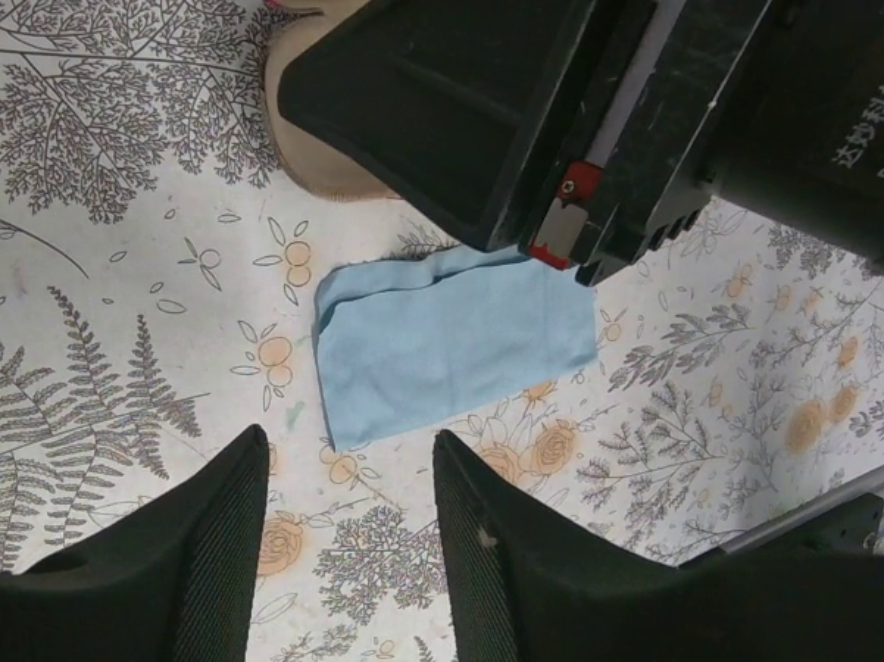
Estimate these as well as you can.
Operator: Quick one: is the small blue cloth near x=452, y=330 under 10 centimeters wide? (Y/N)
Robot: Y.
